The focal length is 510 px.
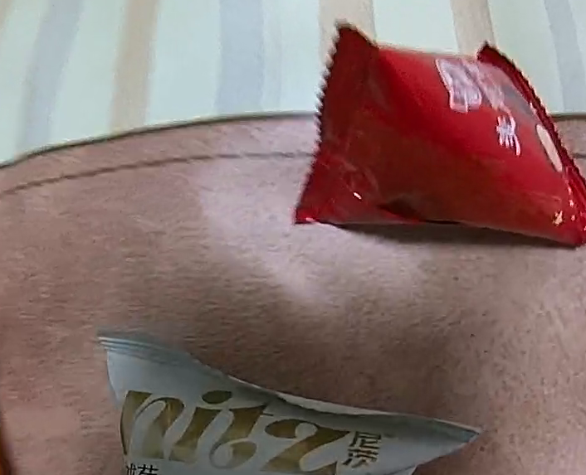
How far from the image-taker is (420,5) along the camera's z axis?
0.425 feet

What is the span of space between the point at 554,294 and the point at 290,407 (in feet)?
0.223

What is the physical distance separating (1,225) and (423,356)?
13.3 centimetres

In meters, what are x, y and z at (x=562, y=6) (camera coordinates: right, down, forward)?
(0.074, -0.070, 0.119)

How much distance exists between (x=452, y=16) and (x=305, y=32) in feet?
0.132

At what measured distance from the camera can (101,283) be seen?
5.34 inches

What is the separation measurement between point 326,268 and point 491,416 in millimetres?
52

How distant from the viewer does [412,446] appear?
0.275 feet

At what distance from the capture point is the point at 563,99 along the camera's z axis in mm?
115

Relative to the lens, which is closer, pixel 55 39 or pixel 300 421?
pixel 300 421

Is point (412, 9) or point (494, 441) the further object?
point (412, 9)

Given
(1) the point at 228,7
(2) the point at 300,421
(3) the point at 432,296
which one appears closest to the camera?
(2) the point at 300,421

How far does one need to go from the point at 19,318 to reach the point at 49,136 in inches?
2.29

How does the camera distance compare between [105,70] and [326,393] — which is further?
[105,70]

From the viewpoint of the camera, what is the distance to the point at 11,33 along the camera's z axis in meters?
0.166

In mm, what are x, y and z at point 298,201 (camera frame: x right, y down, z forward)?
(1, -9, 124)

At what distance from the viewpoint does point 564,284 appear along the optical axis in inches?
4.29

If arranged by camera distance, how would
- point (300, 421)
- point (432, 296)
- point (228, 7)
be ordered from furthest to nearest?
point (228, 7)
point (432, 296)
point (300, 421)

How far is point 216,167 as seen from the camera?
5.25 inches

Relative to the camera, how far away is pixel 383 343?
0.115 metres

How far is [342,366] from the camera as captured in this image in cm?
11.6

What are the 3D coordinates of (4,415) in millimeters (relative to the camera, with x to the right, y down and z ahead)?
(-91, 52, 135)
